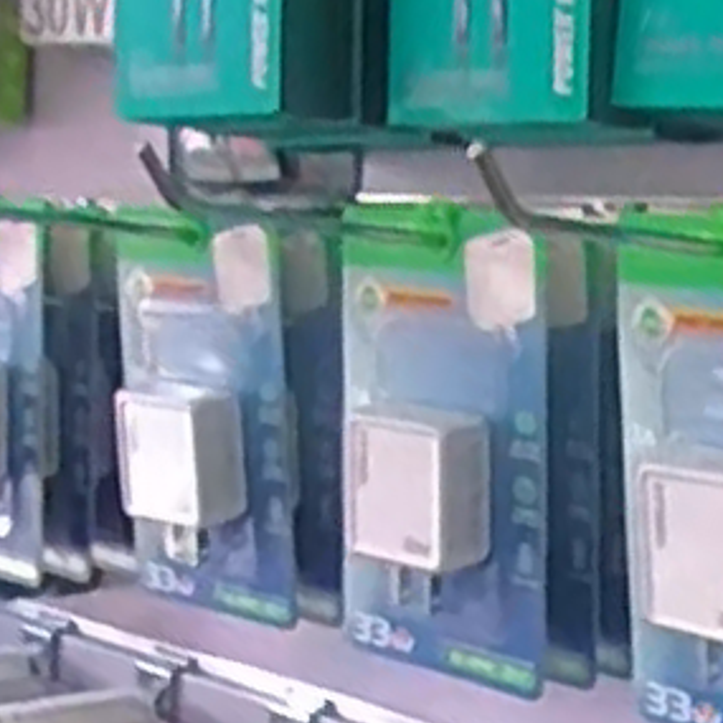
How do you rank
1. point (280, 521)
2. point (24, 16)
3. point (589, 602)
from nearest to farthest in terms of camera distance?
point (589, 602)
point (280, 521)
point (24, 16)

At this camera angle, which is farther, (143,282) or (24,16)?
(24,16)

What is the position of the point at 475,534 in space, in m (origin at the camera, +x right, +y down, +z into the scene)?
(0.035, 0.053, 0.486)

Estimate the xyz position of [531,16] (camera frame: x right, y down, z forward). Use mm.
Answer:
(52, -105, 476)

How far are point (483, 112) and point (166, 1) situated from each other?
0.428ft

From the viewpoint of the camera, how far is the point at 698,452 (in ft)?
1.376

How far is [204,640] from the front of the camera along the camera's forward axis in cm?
80.6

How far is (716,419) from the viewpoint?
1.372 ft

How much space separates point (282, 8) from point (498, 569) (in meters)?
0.192

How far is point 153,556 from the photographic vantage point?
0.613 m

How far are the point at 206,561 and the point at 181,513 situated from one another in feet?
0.068

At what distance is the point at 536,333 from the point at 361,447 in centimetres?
6.7

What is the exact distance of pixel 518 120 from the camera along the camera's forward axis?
482mm

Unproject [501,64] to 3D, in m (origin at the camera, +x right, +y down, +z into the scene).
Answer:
(0.043, -0.092, 0.485)

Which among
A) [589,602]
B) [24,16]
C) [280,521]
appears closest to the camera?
[589,602]

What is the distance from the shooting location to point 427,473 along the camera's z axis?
469mm

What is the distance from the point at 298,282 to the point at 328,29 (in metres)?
0.100

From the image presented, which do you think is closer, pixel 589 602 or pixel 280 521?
pixel 589 602

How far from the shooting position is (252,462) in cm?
56.0

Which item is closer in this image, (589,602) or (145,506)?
(589,602)

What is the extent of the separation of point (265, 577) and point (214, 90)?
173 millimetres

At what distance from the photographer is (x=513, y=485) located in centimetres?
47.9

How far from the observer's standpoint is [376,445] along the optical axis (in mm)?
486
